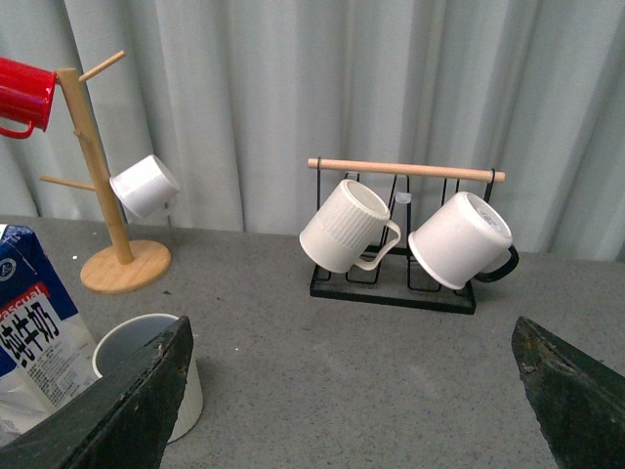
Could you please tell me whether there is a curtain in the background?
Yes, there is.
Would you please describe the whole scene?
Several mugs are arranged on and around a grey surface, with some hanging on a wooden stand at the left and two white ones on a black rack with a wooden bar at the back. A white cup-like object and a blue and white package sit at the lower left, and dark gripper fingers show at the lower edges. A pale grey curtain hangs behind everything.
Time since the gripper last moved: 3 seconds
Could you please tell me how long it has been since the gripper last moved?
It has been 3 seconds.
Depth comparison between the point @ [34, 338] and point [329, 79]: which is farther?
point [329, 79]
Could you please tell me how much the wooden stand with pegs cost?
Sorry, I can't tell its price from a photo.
